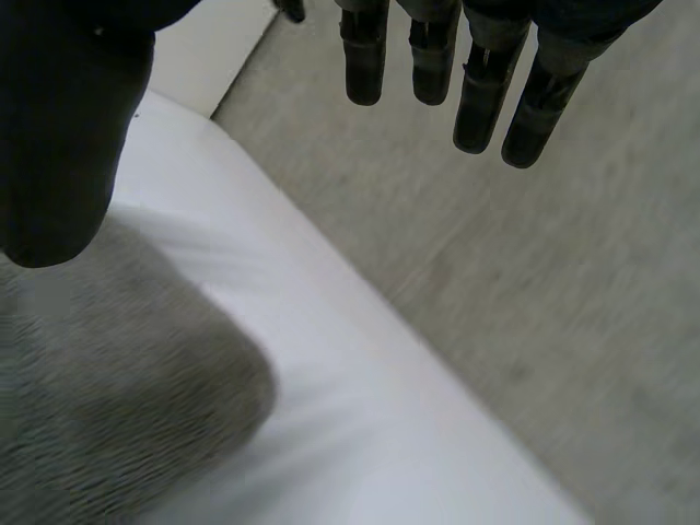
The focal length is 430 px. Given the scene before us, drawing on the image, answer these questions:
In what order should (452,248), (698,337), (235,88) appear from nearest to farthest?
(698,337), (452,248), (235,88)

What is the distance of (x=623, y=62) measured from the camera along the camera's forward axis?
1.831 ft

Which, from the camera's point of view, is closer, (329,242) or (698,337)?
(698,337)

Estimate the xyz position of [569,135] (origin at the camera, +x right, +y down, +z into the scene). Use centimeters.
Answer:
(30.5, -17.0, 58.5)

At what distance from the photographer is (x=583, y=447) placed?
56.0 cm

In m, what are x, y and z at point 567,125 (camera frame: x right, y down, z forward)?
(0.303, -0.184, 0.587)

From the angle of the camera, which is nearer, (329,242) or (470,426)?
(470,426)

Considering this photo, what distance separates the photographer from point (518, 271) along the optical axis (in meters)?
0.608

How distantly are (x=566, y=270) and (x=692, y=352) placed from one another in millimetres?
167

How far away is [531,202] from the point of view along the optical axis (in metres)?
0.605

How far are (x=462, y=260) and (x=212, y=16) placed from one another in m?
0.672

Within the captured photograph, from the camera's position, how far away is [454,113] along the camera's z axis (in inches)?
26.03

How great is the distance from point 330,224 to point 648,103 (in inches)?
19.00

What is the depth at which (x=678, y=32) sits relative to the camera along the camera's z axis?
1.748 ft

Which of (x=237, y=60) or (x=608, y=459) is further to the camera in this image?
(x=237, y=60)

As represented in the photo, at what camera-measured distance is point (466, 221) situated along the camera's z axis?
0.646 m

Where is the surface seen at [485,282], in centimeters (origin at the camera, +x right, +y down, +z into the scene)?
(20.3, 3.5, 63.0)

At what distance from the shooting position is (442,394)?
2.008ft

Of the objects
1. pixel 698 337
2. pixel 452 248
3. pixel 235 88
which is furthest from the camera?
pixel 235 88

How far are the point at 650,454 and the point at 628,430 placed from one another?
0.110ft

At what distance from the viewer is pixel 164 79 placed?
831mm

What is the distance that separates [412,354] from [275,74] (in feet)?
1.916

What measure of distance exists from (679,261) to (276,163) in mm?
641
